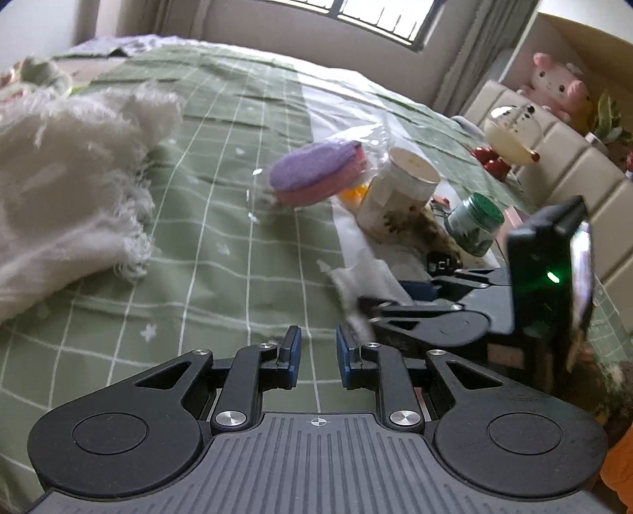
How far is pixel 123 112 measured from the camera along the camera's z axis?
22.2cm

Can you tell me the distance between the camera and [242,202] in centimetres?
31.2

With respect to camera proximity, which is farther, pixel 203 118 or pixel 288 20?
pixel 288 20

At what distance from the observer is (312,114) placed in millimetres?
574

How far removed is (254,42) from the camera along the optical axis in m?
1.56

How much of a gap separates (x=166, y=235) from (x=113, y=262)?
0.198ft

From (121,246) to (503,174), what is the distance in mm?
1043

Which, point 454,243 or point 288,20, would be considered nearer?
point 454,243

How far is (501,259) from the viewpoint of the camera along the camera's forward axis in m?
0.44

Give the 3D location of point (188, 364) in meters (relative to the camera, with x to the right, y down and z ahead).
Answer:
(-0.040, 0.032, 0.083)

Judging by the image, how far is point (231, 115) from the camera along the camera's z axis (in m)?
0.46

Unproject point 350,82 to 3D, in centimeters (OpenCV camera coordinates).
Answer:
(12.4, -65.9, 94.2)

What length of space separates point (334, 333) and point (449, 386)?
6.85 inches

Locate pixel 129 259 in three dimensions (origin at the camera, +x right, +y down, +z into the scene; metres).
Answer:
(-0.150, -0.002, 0.204)

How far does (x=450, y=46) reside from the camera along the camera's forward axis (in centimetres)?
156.4

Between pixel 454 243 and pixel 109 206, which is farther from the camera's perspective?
pixel 454 243

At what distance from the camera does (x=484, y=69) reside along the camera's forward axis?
1509 millimetres

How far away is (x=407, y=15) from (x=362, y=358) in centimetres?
233.5

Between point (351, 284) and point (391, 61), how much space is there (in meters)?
2.10

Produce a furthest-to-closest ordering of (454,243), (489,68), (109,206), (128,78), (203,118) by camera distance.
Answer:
(489,68) > (128,78) > (203,118) > (454,243) > (109,206)

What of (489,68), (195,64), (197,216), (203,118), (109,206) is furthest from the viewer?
(489,68)

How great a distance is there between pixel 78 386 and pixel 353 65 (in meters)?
2.21

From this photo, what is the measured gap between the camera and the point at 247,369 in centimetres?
8.2
